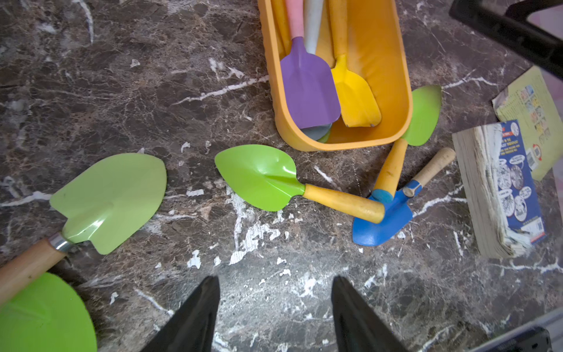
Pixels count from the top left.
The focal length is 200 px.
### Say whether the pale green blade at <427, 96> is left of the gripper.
No

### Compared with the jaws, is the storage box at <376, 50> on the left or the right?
Right

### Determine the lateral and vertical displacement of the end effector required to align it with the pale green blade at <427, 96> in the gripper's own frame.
Right 24.0 centimetres, then up 5.3 centimetres

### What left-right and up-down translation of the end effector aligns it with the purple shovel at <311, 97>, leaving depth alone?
Right 4.5 centimetres, then up 5.9 centimetres

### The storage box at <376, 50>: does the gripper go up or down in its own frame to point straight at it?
Up

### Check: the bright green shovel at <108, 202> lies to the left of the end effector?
Yes

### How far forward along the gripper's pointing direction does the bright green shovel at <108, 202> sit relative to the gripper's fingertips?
10.3 centimetres

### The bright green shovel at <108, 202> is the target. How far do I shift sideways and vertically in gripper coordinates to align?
Left 16.6 centimetres, then down 2.4 centimetres

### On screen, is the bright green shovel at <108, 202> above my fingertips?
Yes

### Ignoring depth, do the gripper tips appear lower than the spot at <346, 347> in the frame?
No

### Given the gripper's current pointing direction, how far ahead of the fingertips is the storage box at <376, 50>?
23.2 centimetres

